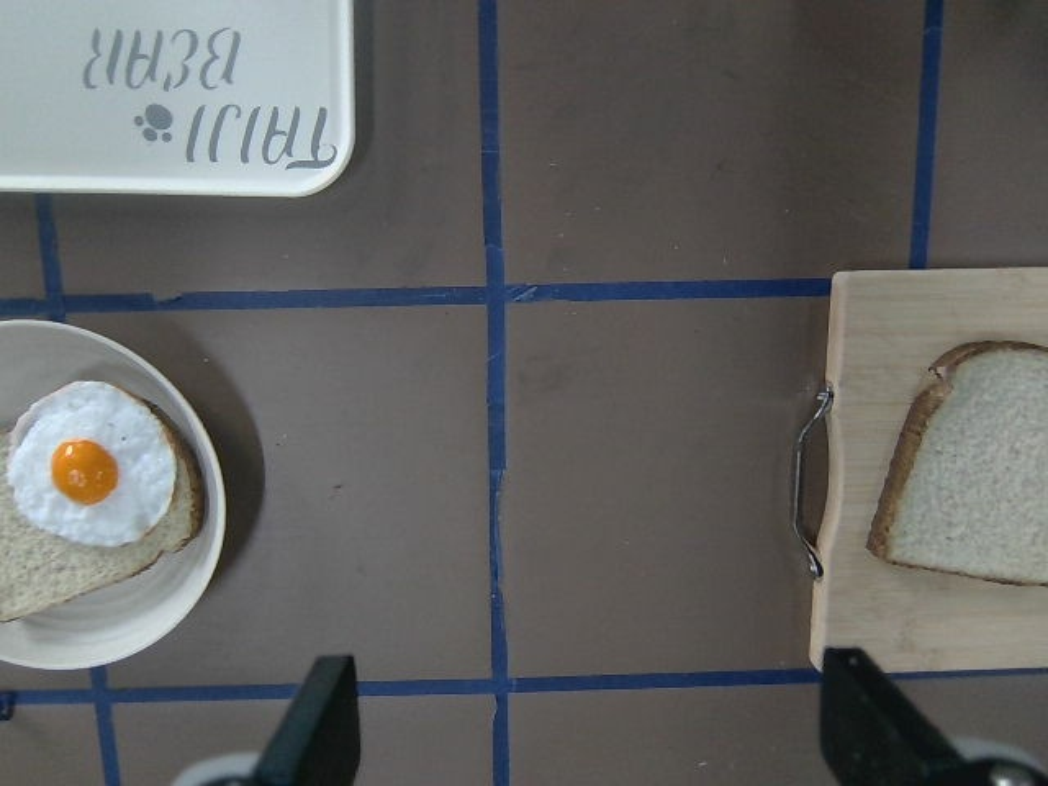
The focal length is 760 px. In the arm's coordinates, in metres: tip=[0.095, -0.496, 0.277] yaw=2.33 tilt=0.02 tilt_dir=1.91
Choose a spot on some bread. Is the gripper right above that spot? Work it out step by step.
Bread: pixel (49, 569)
Spot straight below the gripper: (541, 435)
Offset right in the picture ≈ -0.283 m
Offset up in the picture ≈ -0.067 m
Picture right, in the arm's axes = (cos(yaw), sin(yaw)) = (cos(2.33), sin(2.33)) = (-0.688, 0.725)
Picture up, in the arm's axes = (-sin(yaw), cos(yaw)) = (-0.725, -0.688)
Move = offset right · picture right + offset up · picture up = -0.283 · (-0.688, 0.725) + (-0.067) · (-0.725, -0.688) = (0.243, -0.159) m
New position = tip + move = (0.095, -0.496) + (0.243, -0.159) = (0.338, -0.655) m
Distance to move = √(0.243² + (-0.159)²) = 0.290 m
Lined up (within 0.02 m)? 0.290 ≥ 0.02, so no
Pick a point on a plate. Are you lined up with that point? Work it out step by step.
Plate: pixel (110, 623)
Spot straight below the gripper: (541, 435)
Offset right in the picture ≈ -0.255 m
Offset up in the picture ≈ -0.103 m
Picture right, in the arm's axes = (cos(yaw), sin(yaw)) = (cos(2.33), sin(2.33)) = (-0.688, 0.725)
Picture up, in the arm's axes = (-sin(yaw), cos(yaw)) = (-0.725, -0.688)
Move = offset right · picture right + offset up · picture up = -0.255 · (-0.688, 0.725) + (-0.103) · (-0.725, -0.688) = (0.250, -0.114) m
New position = tip + move = (0.095, -0.496) + (0.250, -0.114) = (0.345, -0.610) m
Distance to move = √(0.250² + (-0.114)²) = 0.275 m
Lined up (within 0.02 m)? 0.275 ≥ 0.02, so no
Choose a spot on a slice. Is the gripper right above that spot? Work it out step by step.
Slice: pixel (962, 508)
Spot straight below the gripper: (541, 435)
Offset right in the picture ≈ 0.235 m
Offset up in the picture ≈ -0.045 m
Picture right, in the arm's axes = (cos(yaw), sin(yaw)) = (cos(2.33), sin(2.33)) = (-0.688, 0.725)
Picture up, in the arm's axes = (-sin(yaw), cos(yaw)) = (-0.725, -0.688)
Move = offset right · picture right + offset up · picture up = 0.235 · (-0.688, 0.725) + (-0.045) · (-0.725, -0.688) = (-0.129, 0.201) m
New position = tip + move = (0.095, -0.496) + (-0.129, 0.201) = (-0.034, -0.295) m
Distance to move = √((-0.129)² + 0.201²) = 0.239 m
Lined up (within 0.02 m)? 0.239 ≥ 0.02, so no
